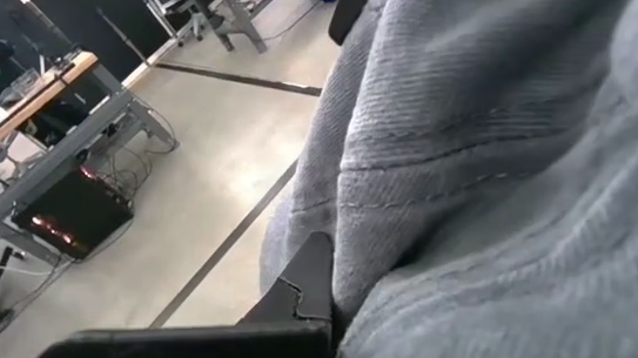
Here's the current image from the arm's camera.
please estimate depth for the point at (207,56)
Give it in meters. 3.95 m.
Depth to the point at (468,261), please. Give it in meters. 0.06 m.
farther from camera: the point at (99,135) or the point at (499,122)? The point at (99,135).
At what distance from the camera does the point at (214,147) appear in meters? 2.69 m.
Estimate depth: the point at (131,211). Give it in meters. 2.54 m.
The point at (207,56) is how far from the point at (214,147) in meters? 1.69 m.
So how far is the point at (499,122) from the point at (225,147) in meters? 2.66 m.
